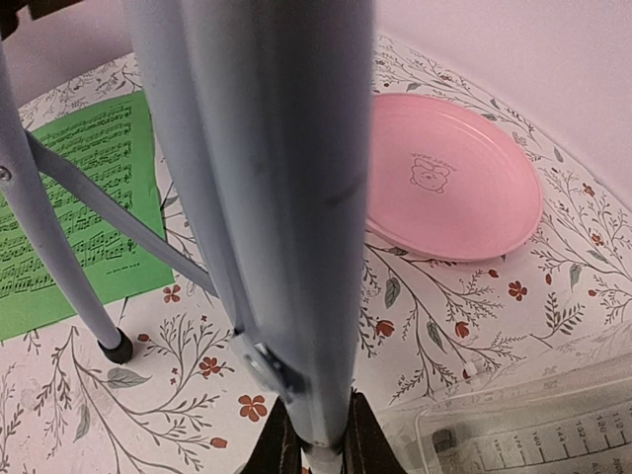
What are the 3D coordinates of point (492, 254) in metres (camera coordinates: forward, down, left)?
(0.217, 0.014, -0.124)

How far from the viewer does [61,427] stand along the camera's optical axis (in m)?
0.148

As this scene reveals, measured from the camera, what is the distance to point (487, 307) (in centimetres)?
21.2

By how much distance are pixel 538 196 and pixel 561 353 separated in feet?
0.426

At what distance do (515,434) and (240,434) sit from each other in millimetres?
143

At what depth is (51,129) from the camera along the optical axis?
32.3 centimetres

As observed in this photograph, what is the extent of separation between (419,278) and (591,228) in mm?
208

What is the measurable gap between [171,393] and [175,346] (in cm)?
3.1

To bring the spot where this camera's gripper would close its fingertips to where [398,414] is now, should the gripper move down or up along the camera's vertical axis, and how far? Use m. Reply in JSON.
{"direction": "down", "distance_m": 0.050}

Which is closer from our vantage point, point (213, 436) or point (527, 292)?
point (213, 436)

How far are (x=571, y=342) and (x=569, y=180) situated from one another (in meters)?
0.198

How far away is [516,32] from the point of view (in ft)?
1.075

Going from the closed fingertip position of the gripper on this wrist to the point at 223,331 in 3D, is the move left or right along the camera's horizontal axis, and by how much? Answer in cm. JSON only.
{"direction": "left", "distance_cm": 6.0}

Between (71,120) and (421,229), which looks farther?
(71,120)

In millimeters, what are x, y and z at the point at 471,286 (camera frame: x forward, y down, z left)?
(221, 37, -110)

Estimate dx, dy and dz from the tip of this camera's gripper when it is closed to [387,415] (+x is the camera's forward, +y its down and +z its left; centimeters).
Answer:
(7.7, 5.0, -3.9)

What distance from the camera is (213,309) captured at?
20.6 cm

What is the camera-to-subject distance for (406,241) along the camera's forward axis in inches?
8.90

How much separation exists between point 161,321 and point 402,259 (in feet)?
0.560

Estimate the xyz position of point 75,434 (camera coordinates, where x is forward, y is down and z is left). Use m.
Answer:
(0.147, 0.125, 0.152)

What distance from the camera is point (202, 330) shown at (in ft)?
0.649

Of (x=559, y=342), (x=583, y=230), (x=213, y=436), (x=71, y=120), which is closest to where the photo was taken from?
(x=213, y=436)

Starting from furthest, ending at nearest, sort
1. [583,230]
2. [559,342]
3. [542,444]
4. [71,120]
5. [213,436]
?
[71,120] > [583,230] > [559,342] > [213,436] > [542,444]

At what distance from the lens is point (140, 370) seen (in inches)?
7.02

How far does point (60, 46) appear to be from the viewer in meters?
0.402

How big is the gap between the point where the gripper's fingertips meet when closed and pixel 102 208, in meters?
0.097

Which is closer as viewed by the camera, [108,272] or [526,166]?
[108,272]
